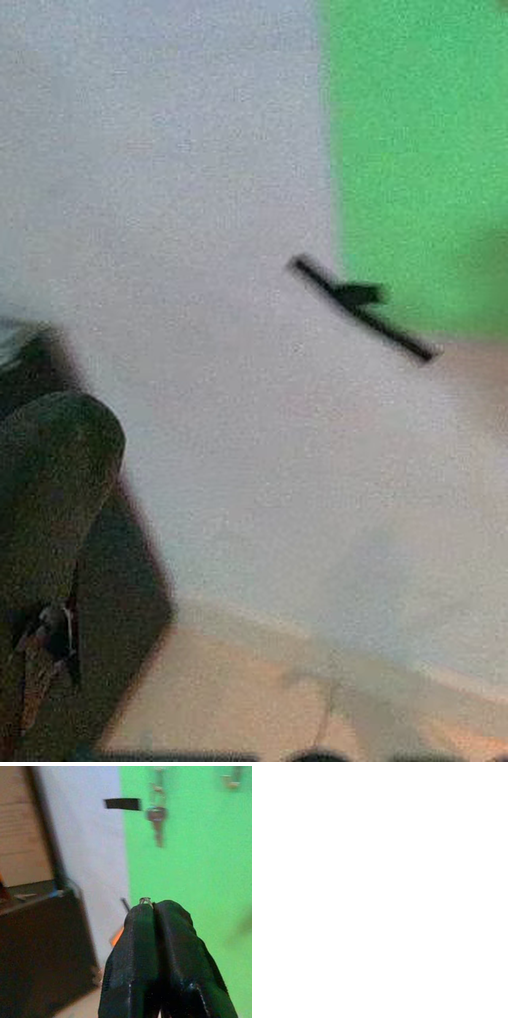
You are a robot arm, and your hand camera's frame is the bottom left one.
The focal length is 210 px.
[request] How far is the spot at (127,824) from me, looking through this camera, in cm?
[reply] 33.3
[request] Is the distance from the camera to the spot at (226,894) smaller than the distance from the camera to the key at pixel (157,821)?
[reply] yes
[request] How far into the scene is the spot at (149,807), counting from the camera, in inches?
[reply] 10.8
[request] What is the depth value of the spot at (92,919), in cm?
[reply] 71.3
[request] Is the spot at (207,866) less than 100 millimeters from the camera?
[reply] no
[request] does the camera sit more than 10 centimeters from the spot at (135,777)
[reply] yes
